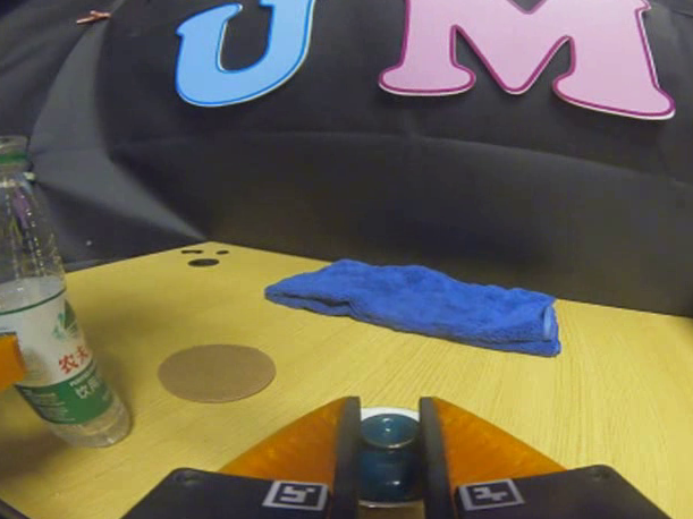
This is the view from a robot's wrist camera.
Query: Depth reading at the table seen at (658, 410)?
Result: 7.6in
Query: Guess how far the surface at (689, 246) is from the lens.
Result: 13.1in
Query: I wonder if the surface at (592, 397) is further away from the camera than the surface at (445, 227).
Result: No
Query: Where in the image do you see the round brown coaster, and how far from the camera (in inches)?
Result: (216, 372), 11.1in
